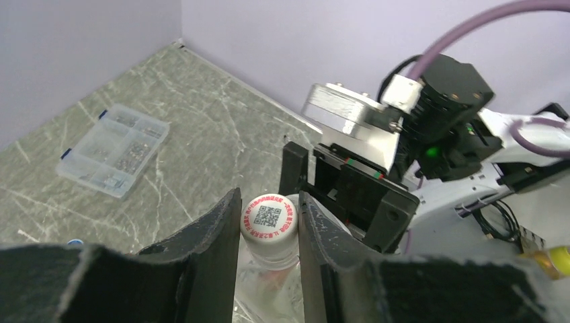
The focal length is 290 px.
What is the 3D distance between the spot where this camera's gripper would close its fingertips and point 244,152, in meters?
0.607

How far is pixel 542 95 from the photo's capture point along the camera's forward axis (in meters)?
0.603

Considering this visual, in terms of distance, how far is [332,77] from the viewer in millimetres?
779

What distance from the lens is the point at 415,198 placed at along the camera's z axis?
0.650 feet

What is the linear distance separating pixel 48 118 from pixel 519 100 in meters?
1.044

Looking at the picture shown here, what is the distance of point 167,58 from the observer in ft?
2.775

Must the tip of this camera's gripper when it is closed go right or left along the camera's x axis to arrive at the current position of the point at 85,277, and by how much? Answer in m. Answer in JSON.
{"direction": "left", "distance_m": 0.016}

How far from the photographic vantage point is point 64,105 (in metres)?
0.664

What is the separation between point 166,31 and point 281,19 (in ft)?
1.158

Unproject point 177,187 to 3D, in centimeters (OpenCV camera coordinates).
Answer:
(-23.7, 5.4, 64.6)

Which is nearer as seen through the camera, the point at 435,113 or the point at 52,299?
the point at 52,299

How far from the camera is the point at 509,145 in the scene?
343mm

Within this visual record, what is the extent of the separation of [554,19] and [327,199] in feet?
1.929

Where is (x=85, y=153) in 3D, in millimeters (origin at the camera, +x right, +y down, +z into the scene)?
(-410, -20, 591)

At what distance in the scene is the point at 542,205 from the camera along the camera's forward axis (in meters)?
0.958

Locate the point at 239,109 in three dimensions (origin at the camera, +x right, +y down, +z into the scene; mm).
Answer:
(-126, -152, 819)

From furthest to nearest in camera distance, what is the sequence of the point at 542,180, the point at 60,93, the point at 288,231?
1. the point at 60,93
2. the point at 542,180
3. the point at 288,231

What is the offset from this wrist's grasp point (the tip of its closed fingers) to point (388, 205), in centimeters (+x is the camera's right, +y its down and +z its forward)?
(7.7, 1.1, 4.9)

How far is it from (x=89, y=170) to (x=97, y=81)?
0.867 ft

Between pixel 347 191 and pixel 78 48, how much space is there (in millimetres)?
680

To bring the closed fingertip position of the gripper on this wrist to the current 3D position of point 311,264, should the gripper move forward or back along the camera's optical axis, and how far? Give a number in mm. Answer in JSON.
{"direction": "back", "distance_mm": 116}

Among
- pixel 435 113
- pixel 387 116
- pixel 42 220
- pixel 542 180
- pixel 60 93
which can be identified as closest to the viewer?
pixel 387 116

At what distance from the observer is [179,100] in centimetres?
77.5

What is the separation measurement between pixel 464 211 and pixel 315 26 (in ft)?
2.167

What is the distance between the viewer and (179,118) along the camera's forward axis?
74.5cm

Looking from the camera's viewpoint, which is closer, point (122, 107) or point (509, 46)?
point (509, 46)

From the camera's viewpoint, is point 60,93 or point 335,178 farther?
point 60,93
